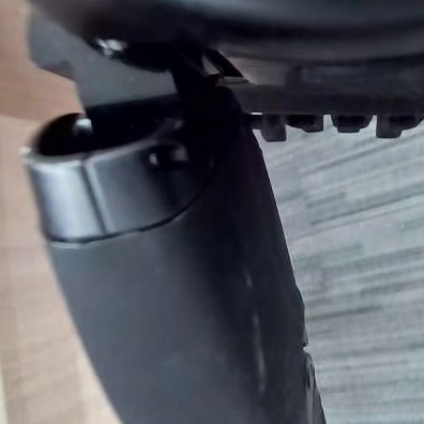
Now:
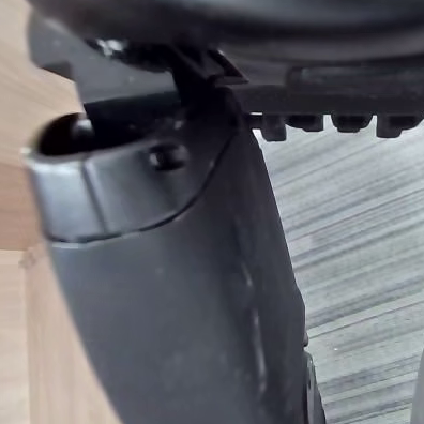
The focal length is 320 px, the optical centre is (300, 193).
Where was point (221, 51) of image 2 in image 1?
on the gripper
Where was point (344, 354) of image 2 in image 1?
[405, 236]
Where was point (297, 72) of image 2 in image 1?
on the gripper
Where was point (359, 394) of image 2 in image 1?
[418, 271]
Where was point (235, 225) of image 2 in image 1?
on the gripper
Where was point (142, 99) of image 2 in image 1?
on the gripper
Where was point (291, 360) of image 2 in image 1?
on the gripper
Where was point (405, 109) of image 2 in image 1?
on the gripper
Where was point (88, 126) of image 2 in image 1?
on the gripper
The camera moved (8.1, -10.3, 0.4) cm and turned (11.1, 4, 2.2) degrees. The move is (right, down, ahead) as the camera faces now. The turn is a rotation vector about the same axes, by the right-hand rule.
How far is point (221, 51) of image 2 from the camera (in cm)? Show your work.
Same point in image 1: it moves with the camera, so can't triangulate
Depth ≈ 5.5 cm
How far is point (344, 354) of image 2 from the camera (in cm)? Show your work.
Same point in image 1: (405, 236)
Lens distortion: small
Corrected for the turn = (405, 236) rotated by (-11.1, -4, -2.2) degrees = (388, 296)
Parallax in y = 296 − 354 = -58 px
Pixels from centre = 296 − 193 = 103 px
Depth = (focal length × move down − pixels from centre × move ahead) ÷ parallax = (320 × (-10.3) − 103 × 0.4) ÷ (-58) = (-3296 − 41.2) ÷ (-58) = -3337.2 ÷ (-58) = 57.5 cm
